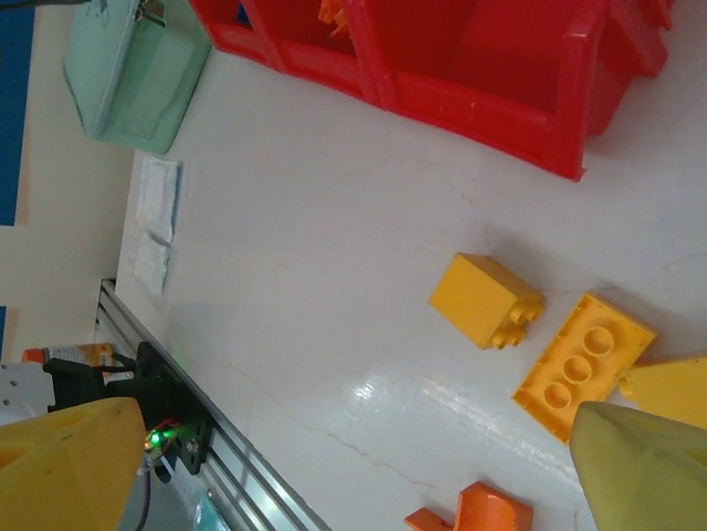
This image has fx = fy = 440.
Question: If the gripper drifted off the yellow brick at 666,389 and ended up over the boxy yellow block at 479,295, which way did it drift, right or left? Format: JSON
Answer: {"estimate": "left"}

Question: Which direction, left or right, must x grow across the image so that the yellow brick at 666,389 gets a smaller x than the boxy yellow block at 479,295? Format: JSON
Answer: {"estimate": "left"}

